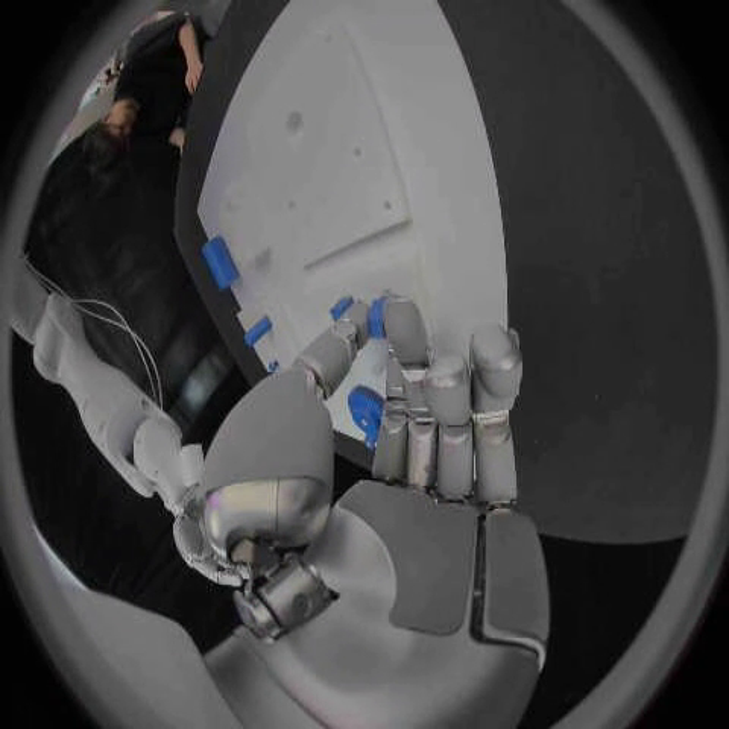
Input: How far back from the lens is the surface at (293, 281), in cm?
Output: Estimated at 19.6 cm.
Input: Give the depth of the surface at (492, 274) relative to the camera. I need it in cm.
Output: About 10.0 cm from the camera.
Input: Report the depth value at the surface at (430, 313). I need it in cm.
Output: The camera is 13.4 cm from the surface at (430, 313).
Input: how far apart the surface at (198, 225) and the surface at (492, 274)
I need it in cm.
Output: 46.9 cm or so.
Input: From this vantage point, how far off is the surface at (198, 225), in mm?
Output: Maybe 278 mm.
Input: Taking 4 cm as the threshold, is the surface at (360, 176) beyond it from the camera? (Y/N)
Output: Y
